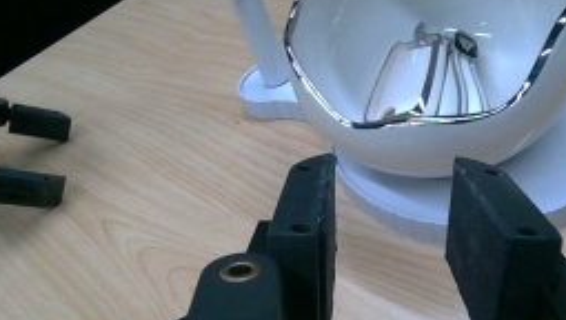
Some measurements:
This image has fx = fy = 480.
### Find the depth of the spot at pixel column 254, row 45. In m, please. Number only.
0.326

### whats closer to the camera the spot at pixel column 360, row 298 or the spot at pixel column 25, row 145
spot at pixel column 360, row 298

### From the camera, how far is the spot at pixel column 320, row 298? In m, please. Number only.
0.078

### what depth is the spot at pixel column 442, row 87 at
In m, please. Number only.
0.229

### Looking at this photo, what's the depth of the spot at pixel column 425, row 192? In m, please. Number only.
0.229

### What depth does the camera see the spot at pixel column 311, row 34 at? In m, please. Number only.
0.248

### Give me the direct distance from the spot at pixel column 25, row 145 to the spot at pixel column 254, row 45. In m, please. Number only.
0.225

